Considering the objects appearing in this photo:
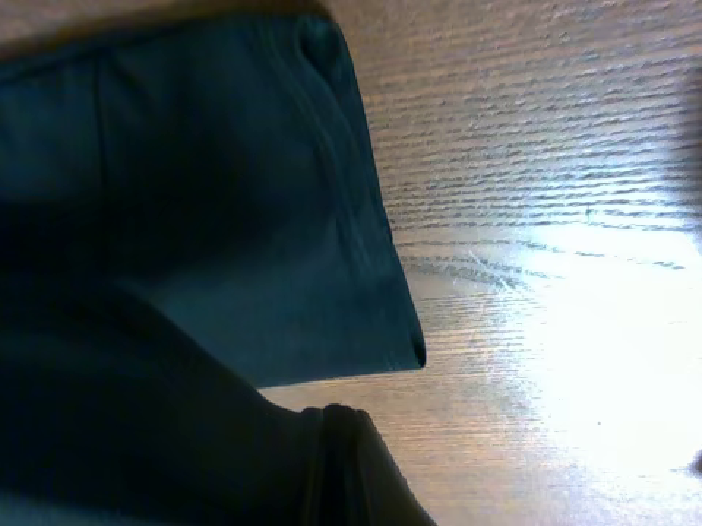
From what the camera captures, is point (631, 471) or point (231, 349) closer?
point (231, 349)

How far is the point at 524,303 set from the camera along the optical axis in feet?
0.542

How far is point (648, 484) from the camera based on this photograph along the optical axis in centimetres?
20.7

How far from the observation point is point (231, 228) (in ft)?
0.499

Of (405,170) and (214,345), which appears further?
(214,345)

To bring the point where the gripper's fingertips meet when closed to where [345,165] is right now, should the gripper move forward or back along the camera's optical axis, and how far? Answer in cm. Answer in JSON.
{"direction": "forward", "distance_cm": 4.6}

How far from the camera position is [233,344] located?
17.9cm

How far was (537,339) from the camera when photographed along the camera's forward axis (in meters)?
0.173

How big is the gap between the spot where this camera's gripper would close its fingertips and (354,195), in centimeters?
7.5

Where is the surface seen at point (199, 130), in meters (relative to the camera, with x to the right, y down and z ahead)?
(-0.045, -0.039, 0.138)

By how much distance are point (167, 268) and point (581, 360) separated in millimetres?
152

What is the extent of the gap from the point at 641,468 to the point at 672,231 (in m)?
0.113

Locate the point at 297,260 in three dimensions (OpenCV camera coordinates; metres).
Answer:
(-0.018, -0.001, 0.156)

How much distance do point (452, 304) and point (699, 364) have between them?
0.091 meters

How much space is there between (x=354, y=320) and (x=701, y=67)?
0.401 feet

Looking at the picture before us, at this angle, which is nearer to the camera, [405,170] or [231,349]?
[405,170]

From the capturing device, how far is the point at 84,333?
175mm

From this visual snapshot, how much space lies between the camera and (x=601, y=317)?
166 mm

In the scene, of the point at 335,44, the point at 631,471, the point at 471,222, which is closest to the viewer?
the point at 335,44

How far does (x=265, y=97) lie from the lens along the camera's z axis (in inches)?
5.18

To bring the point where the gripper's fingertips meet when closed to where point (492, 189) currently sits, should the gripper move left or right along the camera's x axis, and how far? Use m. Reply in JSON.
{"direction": "right", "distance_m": 0.047}

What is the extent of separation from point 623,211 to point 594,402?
0.082 meters

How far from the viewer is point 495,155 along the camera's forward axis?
14.0cm

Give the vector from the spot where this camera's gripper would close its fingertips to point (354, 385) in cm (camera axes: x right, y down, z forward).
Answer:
(0.5, 1.5, 9.8)

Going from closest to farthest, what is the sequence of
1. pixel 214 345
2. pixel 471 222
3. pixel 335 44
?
1. pixel 335 44
2. pixel 471 222
3. pixel 214 345

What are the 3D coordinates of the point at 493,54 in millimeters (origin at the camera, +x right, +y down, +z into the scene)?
(37, -55, 125)

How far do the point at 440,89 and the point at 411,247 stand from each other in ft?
0.166
